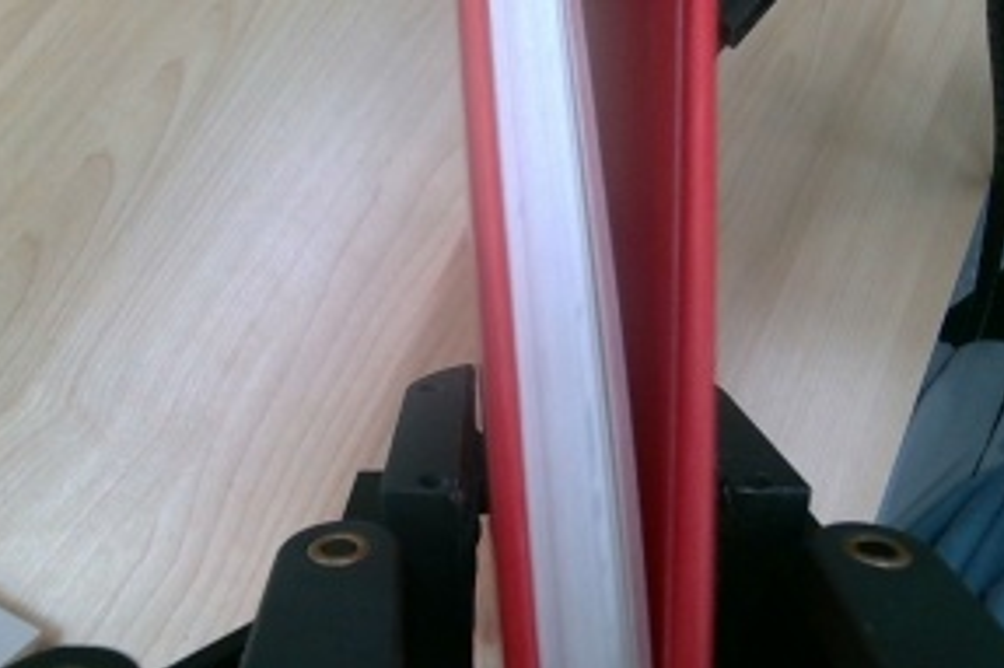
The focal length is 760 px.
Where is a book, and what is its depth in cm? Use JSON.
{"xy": [589, 306], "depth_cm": 6.7}
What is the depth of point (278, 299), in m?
0.293
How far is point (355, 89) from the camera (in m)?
0.320
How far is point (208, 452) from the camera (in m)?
0.274
